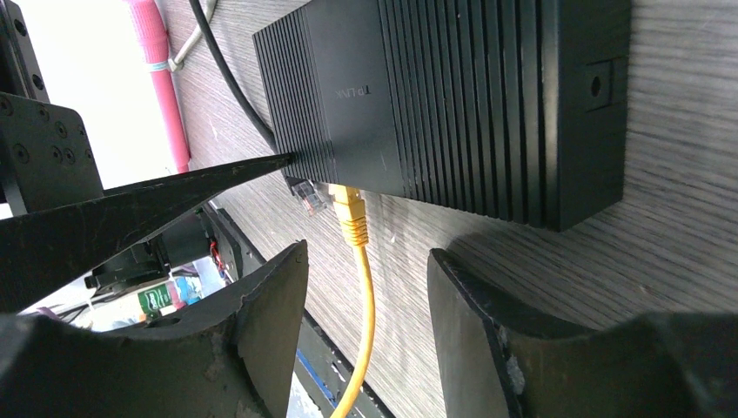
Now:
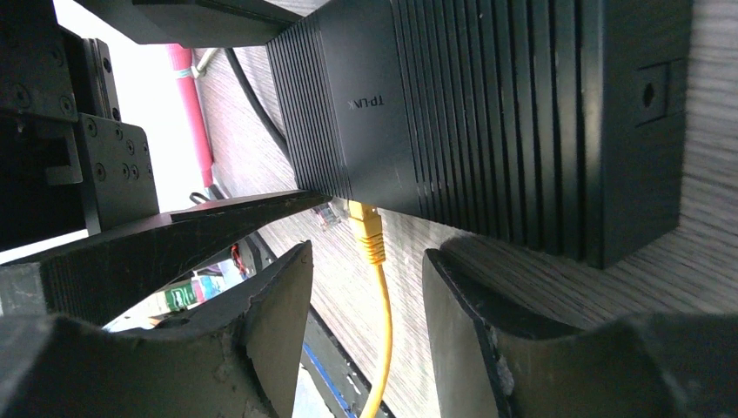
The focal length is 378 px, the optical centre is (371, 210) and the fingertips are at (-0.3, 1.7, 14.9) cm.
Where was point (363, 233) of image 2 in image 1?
[348, 216]
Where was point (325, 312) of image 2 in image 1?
[310, 302]
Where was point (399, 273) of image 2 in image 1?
[385, 253]
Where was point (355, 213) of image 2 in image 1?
[340, 198]
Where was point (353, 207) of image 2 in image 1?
[338, 192]
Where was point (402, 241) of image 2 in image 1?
[388, 222]
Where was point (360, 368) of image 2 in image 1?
[345, 355]
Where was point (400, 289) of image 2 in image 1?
[385, 268]
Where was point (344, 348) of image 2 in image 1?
[328, 337]
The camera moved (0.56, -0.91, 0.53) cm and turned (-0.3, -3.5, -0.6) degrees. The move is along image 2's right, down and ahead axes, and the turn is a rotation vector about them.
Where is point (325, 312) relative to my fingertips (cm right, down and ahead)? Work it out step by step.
Match in image 1: (310, 302)
Lens distortion: small
Without the rotation = (310, 302) rotated by (0.3, 3.5, 0.6) degrees = (333, 299)
Disparity in y = 299 − 312 = -13 px
Pixels from centre = 299 − 210 = 89 px
Depth = (focal length × move down − pixels from centre × move ahead) / disparity = (378 × (-0.91) − 89 × 0.53) / (-13) = (-343.98 − 47.17) / (-13) = -391.15 / (-13) = 30.1 cm
Right of the camera = (x − centre x) × depth / focal length = (325 − 371) × 30.1 / 378 = -3.7 cm
Down from the camera = (y − centre y) × depth / focal length = (312 − 210) × 30.1 / 378 = 8.1 cm
Offset = (right, down, depth) − fingertips = (-3.7, 8.1, 30.1) − (-0.3, 1.7, 14.9) = (-3.4, 6.4, 15.2) cm
Would closing now pinch that exact spot? no
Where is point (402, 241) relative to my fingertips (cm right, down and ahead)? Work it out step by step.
Match in image 1: (388, 222)
Lens distortion: small
Without the rotation = (388, 222) rotated by (0.3, 3.5, 0.6) degrees = (411, 220)
Disparity in y = 220 − 241 = -21 px
Pixels from centre = 220 − 210 = 10 px
Depth = (focal length × move down − pixels from centre × move ahead) / disparity = (378 × (-0.91) − 10 × 0.53) / (-21) = (-343.98 − 5.3) / (-21) = -349.28 / (-21) = 16.6 cm
Right of the camera = (x − centre x) × depth / focal length = (402 − 371) × 16.6 / 378 = 1.4 cm
Down from the camera = (y − centre y) × depth / focal length = (241 − 210) × 16.6 / 378 = 1.4 cm
Offset = (right, down, depth) − fingertips = (1.4, 1.4, 16.6) − (-0.3, 1.7, 14.9) = (1.7, -0.3, 1.7) cm
Would closing now pinch that exact spot? maybe
